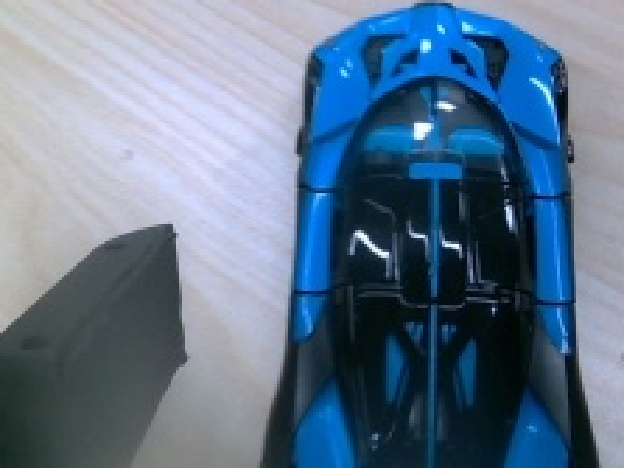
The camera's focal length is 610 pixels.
1. Say which is more distant from the camera: pixel (577, 63) or pixel (608, 362).
Probably pixel (577, 63).
2. I'd like to know which is nearer the camera: pixel (34, 208) or pixel (353, 88).
Going with pixel (353, 88).
3. As seen in the photo, which lies farther from the camera: pixel (54, 155) or pixel (356, 49)?
The farther one is pixel (54, 155).
4. How far is pixel (26, 166) from me, looking through this camera? Roughly is fine.
19 centimeters from the camera.
